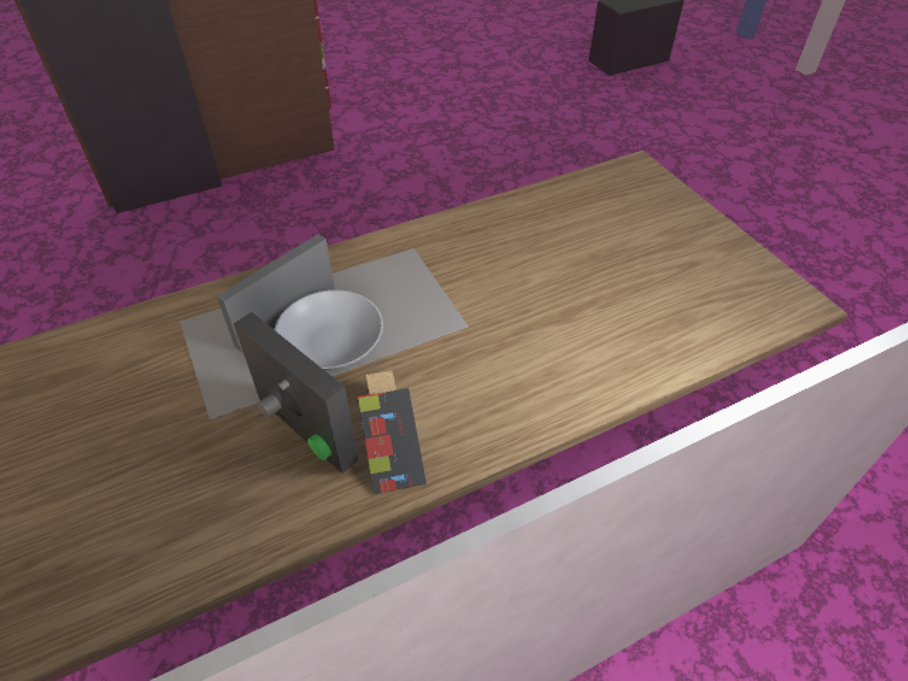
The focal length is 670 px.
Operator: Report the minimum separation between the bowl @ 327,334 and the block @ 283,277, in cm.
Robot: 0.8
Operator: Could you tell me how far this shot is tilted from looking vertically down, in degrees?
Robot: 42
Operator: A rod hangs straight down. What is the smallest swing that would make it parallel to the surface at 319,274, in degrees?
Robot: 0
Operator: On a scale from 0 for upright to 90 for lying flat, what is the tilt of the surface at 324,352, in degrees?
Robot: 90
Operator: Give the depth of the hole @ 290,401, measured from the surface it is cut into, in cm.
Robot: 0.6
